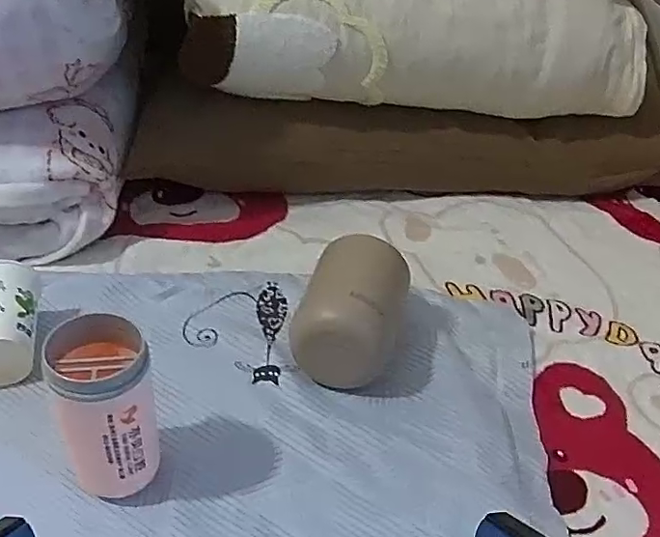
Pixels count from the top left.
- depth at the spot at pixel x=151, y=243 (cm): 69
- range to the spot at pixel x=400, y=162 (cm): 76
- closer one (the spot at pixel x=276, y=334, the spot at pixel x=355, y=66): spot at pixel x=276, y=334
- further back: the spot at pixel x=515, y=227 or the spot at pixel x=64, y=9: spot at pixel x=515, y=227
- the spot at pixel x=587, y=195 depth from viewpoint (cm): 81
